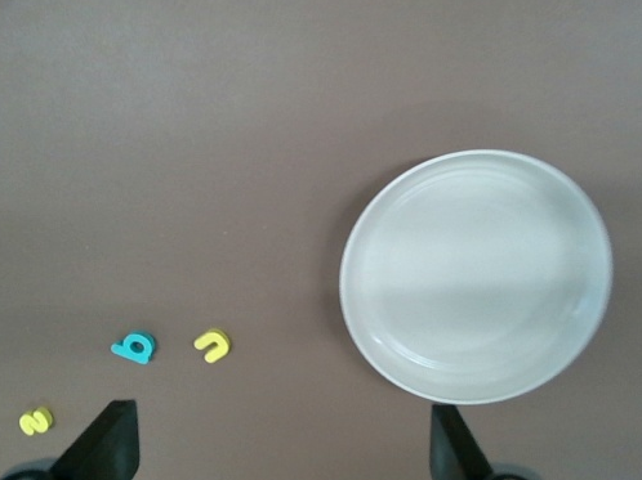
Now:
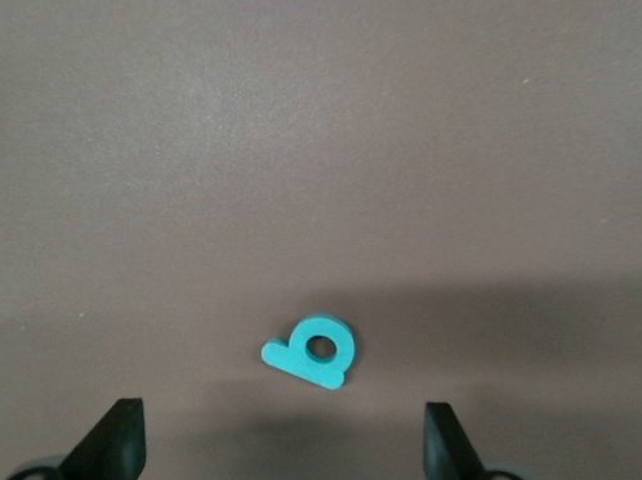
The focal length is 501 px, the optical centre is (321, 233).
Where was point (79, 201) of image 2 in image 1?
[21, 278]
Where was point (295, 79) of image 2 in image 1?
[120, 227]
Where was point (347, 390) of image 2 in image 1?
[153, 364]
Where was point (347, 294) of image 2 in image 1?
[150, 322]
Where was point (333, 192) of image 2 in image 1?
[141, 278]
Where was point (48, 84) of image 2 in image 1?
[1, 222]
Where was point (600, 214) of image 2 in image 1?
[259, 292]
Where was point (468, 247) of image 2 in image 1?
[202, 304]
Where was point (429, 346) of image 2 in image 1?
[188, 345]
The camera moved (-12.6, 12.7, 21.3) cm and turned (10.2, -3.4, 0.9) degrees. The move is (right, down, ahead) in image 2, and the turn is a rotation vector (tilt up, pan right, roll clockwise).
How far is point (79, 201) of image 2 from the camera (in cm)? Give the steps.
Same point in image 1: (21, 278)
Lens distortion: small
With the camera's turn undone = (21, 278) rotated by (-10.2, 3.4, -0.9) degrees = (53, 372)
Parallax in y = 372 − 201 = 171 px
Pixels from centre = 372 − 233 = 139 px
Depth = (focal length × move down − pixels from centre × move ahead) ÷ parallax = (501 × 12.7 − 139 × 21.3) ÷ 171 = (6362.7 − 2960.7) ÷ 171 = 3402 ÷ 171 = 19.9 cm
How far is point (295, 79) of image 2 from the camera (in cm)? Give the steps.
Same point in image 1: (120, 227)
Lens distortion: small
With the camera's turn undone = (120, 227) rotated by (-10.2, 3.4, -0.9) degrees = (152, 319)
Parallax in y = 319 − 79 = 240 px
Pixels from centre = 319 − 233 = 86 px
Depth = (focal length × move down − pixels from centre × move ahead) ÷ parallax = (501 × 12.7 − 86 × 21.3) ÷ 240 = (6362.7 − 1831.8) ÷ 240 = 4530.9 ÷ 240 = 18.9 cm
